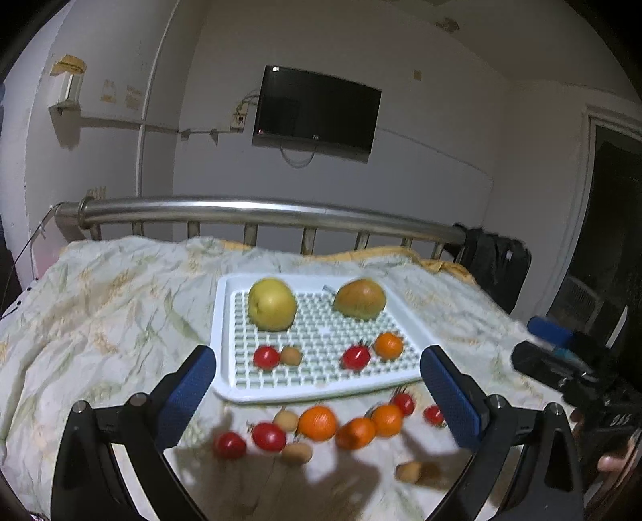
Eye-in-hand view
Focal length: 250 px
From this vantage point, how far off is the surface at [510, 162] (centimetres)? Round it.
160 cm
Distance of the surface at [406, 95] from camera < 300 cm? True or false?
true
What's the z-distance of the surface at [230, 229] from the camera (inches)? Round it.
59 in
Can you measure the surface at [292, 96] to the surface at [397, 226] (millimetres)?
1118 mm
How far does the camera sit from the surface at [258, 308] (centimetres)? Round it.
31 cm
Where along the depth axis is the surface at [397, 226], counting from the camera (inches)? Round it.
25 in
